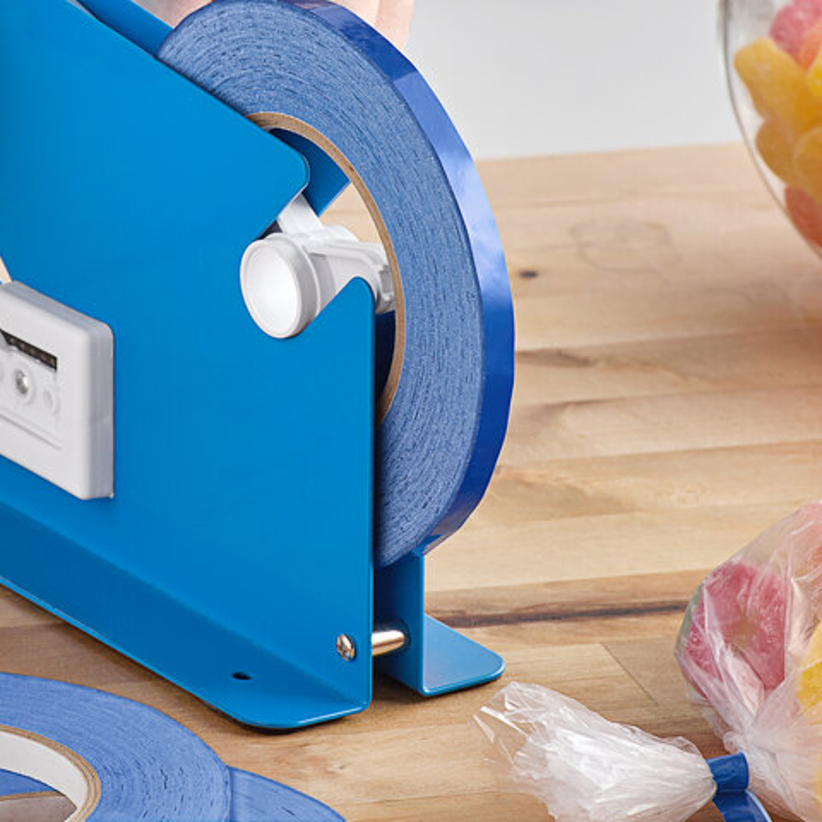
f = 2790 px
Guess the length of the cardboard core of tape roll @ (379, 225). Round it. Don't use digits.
Seven centimetres
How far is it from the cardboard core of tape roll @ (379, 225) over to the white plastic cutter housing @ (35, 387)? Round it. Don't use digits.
Thirteen centimetres
